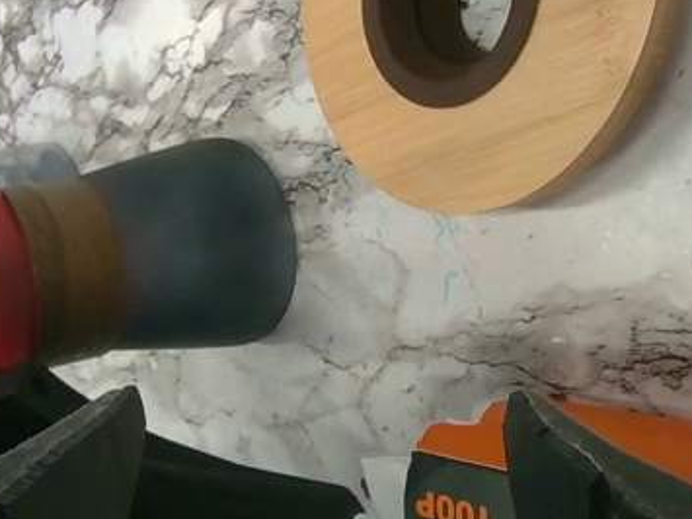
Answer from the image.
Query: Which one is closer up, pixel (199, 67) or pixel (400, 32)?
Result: pixel (400, 32)
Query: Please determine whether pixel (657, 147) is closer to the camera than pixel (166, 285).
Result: yes
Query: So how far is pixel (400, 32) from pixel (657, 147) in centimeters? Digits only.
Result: 8.0
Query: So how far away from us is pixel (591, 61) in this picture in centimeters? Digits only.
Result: 17.9
